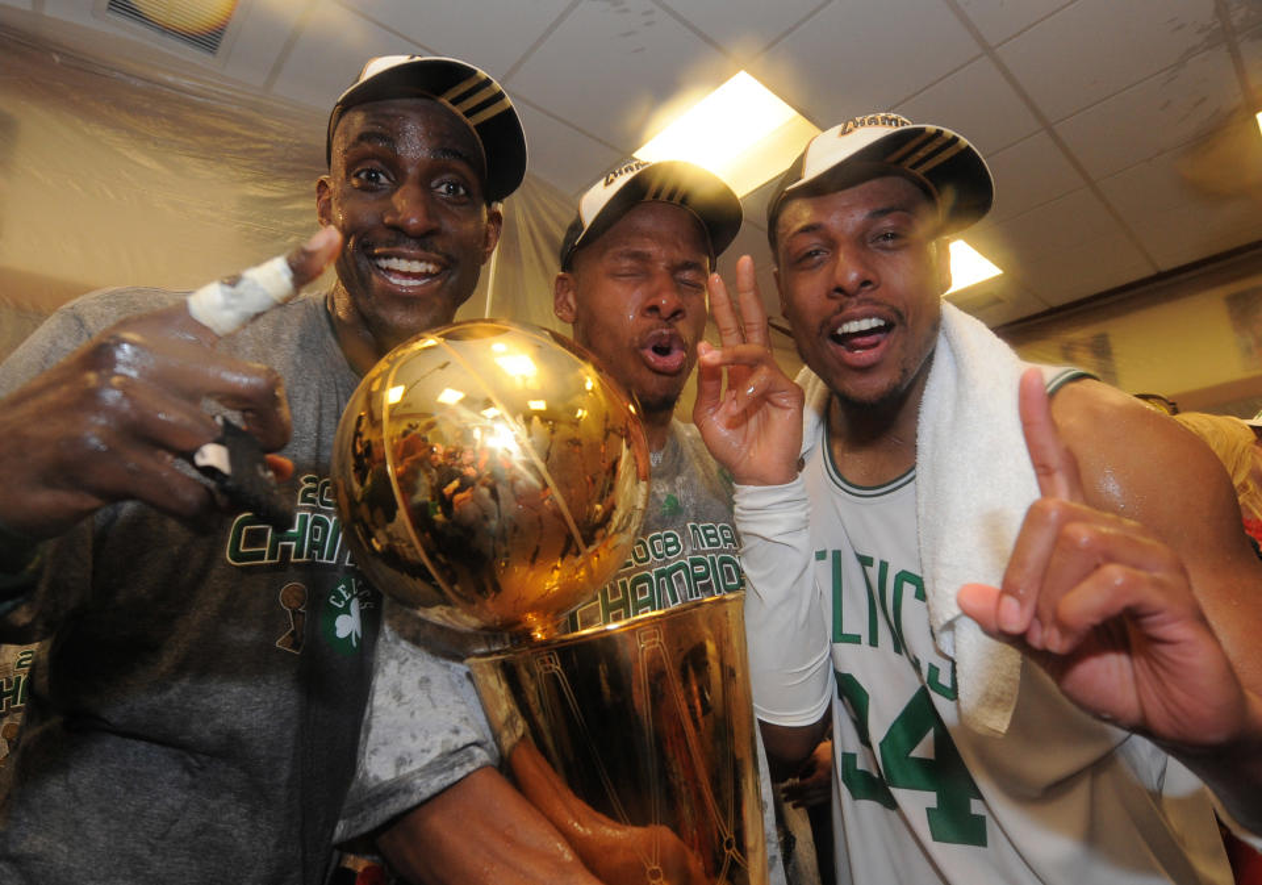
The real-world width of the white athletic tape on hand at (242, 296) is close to 2.1 cm.
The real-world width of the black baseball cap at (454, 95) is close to 17.9 cm.
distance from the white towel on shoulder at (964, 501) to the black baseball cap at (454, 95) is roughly 67.7 cm
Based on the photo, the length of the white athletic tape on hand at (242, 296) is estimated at 6.0 cm.
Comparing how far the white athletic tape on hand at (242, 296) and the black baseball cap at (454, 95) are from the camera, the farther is the black baseball cap.
